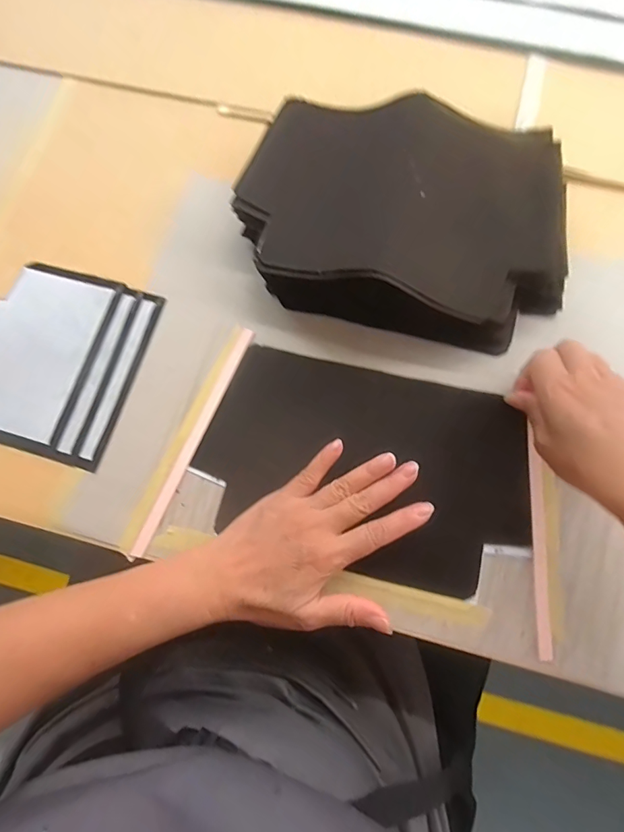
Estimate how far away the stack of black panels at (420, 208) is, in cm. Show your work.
Opposite edges: (232, 205), (565, 205)
True size ≈ 29.8 cm
Size in the image = 565 - 232 = 333 px
Focal length ≈ 440 px
Distance from the camera = focal length × true size / size in the image = 440 × 29.8 / 333 = 39.4 cm
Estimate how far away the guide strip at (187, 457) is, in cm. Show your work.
Opposite edges: (249, 329), (134, 558)
True size ≈ 22.4 cm
Size in the image = √((249 - 134)² + (558 - 329)²) = 256 px
Distance from the camera = focal length × true size / size in the image = 440 × 22.4 / 256 = 38.5 cm
